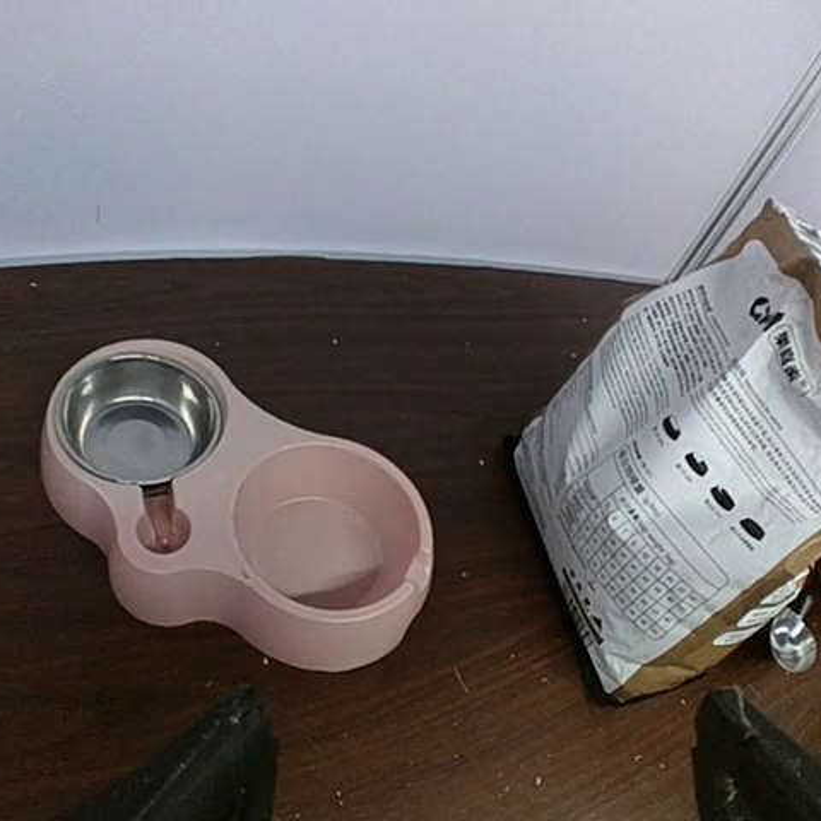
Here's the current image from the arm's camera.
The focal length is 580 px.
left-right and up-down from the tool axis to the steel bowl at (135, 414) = 26 cm to the left, 6 cm down
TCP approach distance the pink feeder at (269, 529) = 25 cm
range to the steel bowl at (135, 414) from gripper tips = 38 cm
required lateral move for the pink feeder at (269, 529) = left
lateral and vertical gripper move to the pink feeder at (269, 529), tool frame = 15 cm to the left, 13 cm down
